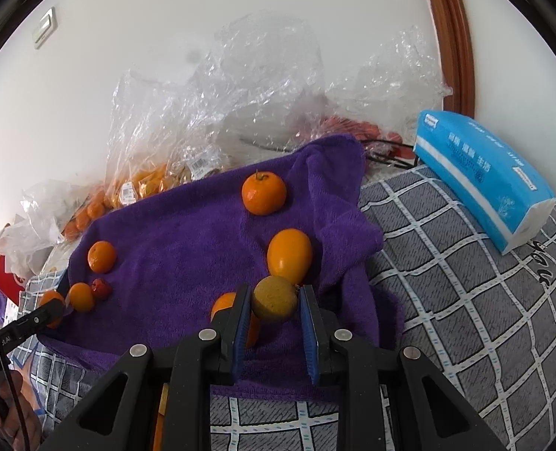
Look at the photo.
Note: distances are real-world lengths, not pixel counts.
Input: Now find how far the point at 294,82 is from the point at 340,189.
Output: about 118 mm
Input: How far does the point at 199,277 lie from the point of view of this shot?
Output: about 183 mm
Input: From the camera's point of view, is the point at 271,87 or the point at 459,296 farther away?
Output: the point at 271,87
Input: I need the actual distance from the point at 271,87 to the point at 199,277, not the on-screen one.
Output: about 199 mm
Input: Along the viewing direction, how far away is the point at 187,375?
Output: about 54 mm
